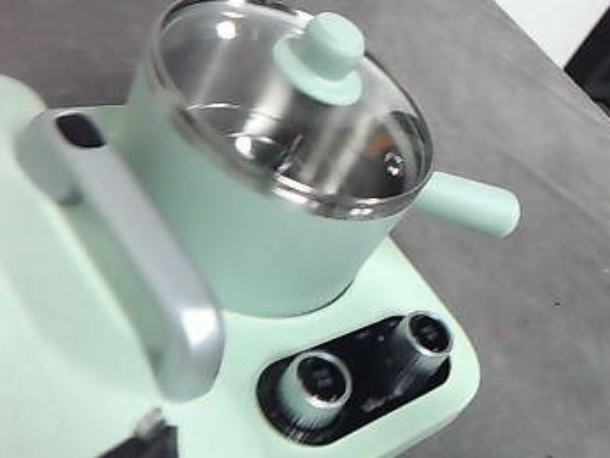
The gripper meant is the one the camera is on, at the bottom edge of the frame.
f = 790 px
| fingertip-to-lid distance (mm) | 311 |
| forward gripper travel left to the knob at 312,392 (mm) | 234 |
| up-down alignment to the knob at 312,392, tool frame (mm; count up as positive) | -129 |
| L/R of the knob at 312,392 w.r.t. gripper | left |
